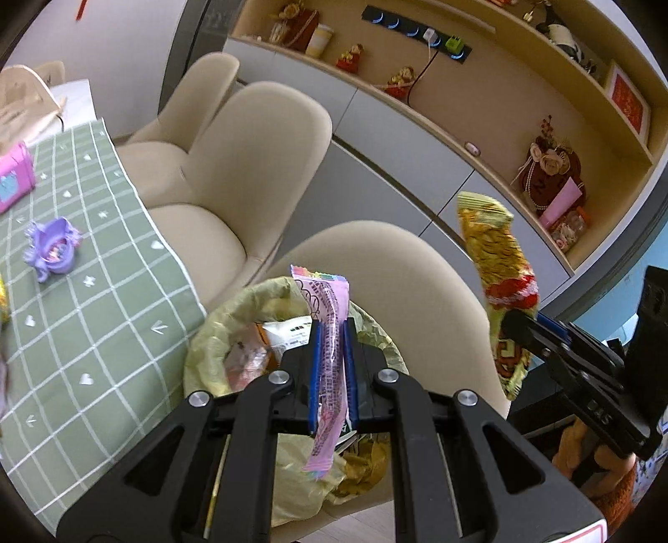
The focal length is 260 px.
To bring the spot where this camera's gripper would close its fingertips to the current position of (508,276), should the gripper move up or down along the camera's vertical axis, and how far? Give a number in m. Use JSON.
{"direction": "up", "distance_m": 0.029}

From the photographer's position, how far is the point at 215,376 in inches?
6.51

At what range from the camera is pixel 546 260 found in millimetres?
516

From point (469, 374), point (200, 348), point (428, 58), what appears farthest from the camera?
point (428, 58)

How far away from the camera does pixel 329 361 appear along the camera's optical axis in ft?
0.339

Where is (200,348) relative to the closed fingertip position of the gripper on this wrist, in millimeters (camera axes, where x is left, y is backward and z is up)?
(112, -60, -36)

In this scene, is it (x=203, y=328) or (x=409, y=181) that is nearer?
(x=203, y=328)

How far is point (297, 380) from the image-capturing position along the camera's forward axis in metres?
0.078

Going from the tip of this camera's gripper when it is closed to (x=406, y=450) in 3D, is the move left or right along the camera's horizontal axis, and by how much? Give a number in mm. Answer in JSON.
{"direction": "right", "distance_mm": 18}

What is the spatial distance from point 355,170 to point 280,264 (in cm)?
52.1

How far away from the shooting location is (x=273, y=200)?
59.3cm

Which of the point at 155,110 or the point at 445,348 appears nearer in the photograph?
the point at 445,348

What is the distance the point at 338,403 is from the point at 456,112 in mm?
971

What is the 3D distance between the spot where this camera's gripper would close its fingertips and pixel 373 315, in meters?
0.191

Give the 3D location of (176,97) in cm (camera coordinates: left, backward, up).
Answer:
(66.5, -76.9, 72.5)

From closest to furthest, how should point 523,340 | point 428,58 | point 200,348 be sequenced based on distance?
point 523,340 → point 200,348 → point 428,58

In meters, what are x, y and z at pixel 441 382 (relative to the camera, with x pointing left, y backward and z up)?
(-0.127, -0.258, -0.135)

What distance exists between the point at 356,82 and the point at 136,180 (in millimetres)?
808

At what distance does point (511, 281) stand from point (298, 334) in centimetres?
22.1

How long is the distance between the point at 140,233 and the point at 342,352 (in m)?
0.295

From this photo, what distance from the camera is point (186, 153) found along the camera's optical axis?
0.881 meters

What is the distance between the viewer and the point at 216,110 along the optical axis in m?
0.696

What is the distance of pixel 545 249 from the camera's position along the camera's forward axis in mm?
509

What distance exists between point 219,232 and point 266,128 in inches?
13.95

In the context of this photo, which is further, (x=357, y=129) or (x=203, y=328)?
(x=357, y=129)

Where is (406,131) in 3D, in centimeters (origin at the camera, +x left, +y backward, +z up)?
(-20.6, -62.3, 37.4)

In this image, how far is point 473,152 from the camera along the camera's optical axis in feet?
1.984
